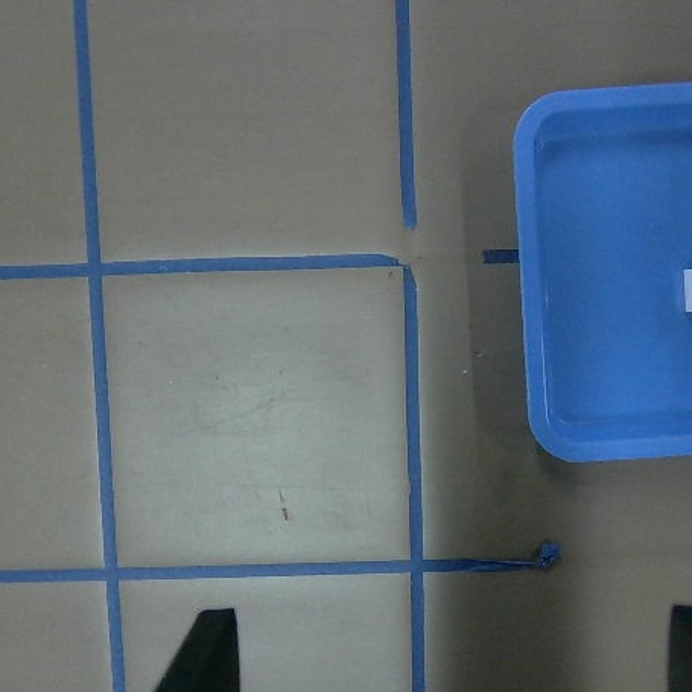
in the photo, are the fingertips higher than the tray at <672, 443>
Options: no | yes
no
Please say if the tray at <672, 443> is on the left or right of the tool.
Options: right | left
right
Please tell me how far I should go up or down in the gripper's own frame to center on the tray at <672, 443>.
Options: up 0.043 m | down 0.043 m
down 0.043 m
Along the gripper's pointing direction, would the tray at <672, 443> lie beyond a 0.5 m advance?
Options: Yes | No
No
